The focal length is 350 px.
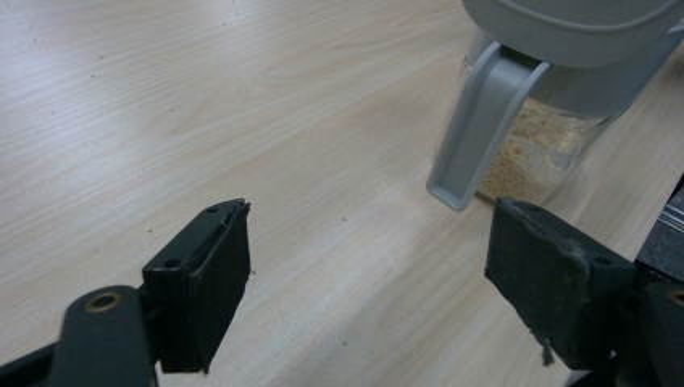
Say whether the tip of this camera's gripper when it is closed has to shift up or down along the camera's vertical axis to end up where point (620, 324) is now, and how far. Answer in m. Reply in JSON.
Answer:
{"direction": "down", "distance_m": 0.017}

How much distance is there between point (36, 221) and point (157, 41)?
199 mm

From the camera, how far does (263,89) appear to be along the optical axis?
0.887 feet

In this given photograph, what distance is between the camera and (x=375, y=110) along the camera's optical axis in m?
0.259

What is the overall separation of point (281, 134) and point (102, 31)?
0.224 metres

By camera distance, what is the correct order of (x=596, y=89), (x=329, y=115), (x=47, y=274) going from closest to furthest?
(x=596, y=89) < (x=47, y=274) < (x=329, y=115)

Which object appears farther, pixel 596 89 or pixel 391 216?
pixel 391 216

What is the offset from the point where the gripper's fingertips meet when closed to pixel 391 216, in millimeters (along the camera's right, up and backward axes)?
(18, -5, -83)

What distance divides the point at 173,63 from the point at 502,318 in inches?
11.74

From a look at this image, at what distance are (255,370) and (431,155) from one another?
0.162 meters

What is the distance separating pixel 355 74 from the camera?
0.291 meters

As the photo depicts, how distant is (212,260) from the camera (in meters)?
0.073

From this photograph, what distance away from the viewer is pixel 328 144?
0.764ft

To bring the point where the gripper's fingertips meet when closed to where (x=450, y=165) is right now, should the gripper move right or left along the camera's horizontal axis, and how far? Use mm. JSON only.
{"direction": "right", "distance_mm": 41}

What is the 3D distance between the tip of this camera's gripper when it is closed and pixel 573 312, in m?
0.060

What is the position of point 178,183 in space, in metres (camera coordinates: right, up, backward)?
(-0.096, 0.006, -0.204)

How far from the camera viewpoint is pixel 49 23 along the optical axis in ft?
1.052

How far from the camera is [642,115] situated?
271 millimetres

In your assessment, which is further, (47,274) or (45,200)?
(45,200)

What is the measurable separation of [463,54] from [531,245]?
0.956 feet

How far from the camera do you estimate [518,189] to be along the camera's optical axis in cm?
18.6

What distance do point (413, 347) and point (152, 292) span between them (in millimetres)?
119

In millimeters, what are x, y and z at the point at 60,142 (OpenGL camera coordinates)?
(-180, 33, -221)

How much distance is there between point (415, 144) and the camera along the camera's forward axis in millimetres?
237

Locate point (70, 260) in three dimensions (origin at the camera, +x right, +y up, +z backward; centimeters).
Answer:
(-13.3, -3.2, -16.9)

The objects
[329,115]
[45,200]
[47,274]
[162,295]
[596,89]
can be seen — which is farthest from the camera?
[329,115]

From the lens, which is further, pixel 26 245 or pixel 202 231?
pixel 26 245
